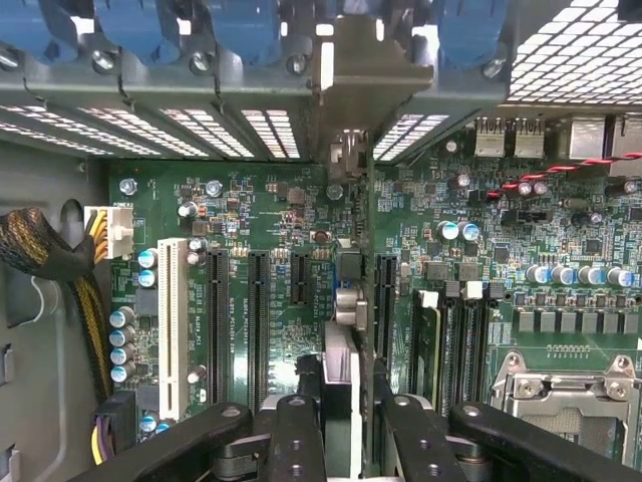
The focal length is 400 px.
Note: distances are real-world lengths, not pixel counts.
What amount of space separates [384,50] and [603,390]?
209 mm

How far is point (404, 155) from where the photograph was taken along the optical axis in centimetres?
16.2

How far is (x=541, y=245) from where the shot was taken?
0.193m

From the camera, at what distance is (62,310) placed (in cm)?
16.9

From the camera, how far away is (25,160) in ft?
0.473

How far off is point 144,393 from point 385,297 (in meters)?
0.127

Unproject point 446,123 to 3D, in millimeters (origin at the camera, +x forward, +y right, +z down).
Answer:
(104, 34, -33)

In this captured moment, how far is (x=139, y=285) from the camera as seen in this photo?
18.9 centimetres

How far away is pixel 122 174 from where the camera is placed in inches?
7.46

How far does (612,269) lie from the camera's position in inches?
7.60

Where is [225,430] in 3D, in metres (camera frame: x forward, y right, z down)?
(0.093, -0.022, 0.043)

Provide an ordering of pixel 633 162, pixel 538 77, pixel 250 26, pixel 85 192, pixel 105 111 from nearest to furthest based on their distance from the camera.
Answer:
1. pixel 250 26
2. pixel 105 111
3. pixel 538 77
4. pixel 633 162
5. pixel 85 192

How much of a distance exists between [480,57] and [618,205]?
0.539ft

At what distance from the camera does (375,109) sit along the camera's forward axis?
94 mm

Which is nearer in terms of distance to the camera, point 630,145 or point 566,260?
point 630,145

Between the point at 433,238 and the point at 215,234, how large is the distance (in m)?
0.106

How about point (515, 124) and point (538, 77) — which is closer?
point (538, 77)
